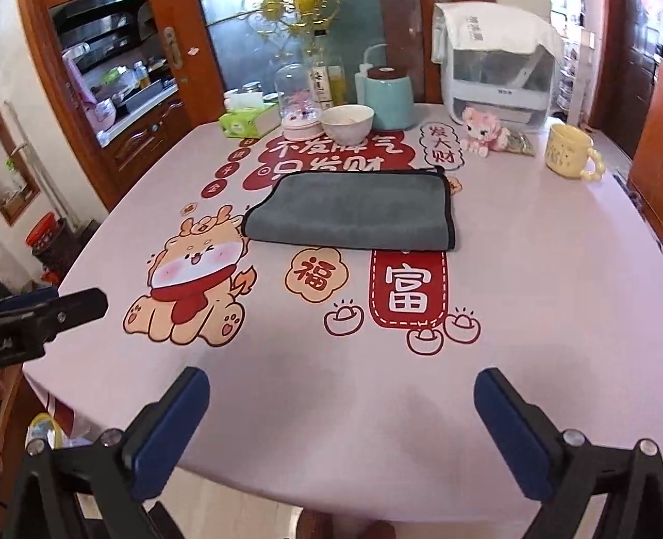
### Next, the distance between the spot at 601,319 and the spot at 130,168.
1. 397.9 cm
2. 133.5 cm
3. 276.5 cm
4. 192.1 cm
4. 192.1 cm

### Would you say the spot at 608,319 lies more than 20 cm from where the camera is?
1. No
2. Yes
2. Yes

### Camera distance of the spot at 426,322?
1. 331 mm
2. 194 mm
1. 331 mm

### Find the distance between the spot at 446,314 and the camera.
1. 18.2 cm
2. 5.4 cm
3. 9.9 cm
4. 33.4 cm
4. 33.4 cm

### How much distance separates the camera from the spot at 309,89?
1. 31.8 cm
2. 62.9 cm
2. 62.9 cm

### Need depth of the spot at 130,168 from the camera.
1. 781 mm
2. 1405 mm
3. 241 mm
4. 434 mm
2. 1405 mm

